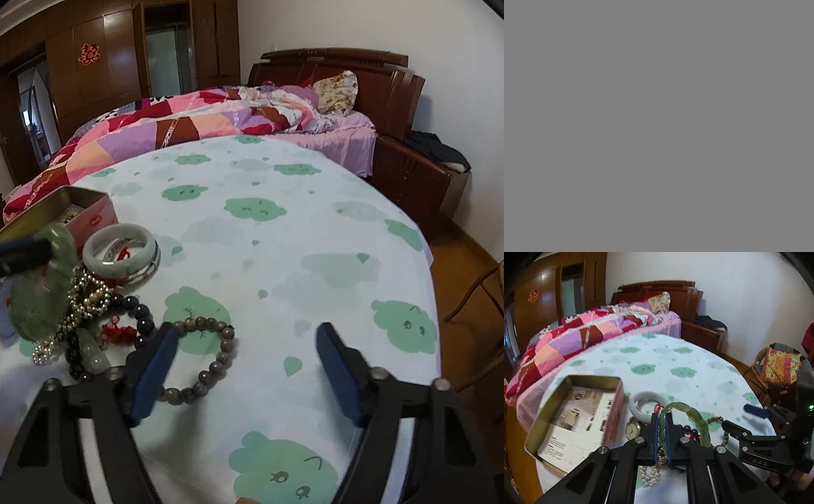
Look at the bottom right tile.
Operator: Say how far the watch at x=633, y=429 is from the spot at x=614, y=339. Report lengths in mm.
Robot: 868 mm
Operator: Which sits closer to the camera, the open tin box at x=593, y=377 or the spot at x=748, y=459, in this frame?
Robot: the spot at x=748, y=459
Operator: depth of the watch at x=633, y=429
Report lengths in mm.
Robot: 177 mm
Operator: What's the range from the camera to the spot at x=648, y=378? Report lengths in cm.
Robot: 29.0 cm
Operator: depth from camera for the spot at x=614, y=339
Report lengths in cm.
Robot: 85.1 cm
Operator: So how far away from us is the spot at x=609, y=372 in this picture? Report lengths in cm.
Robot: 30.1 cm
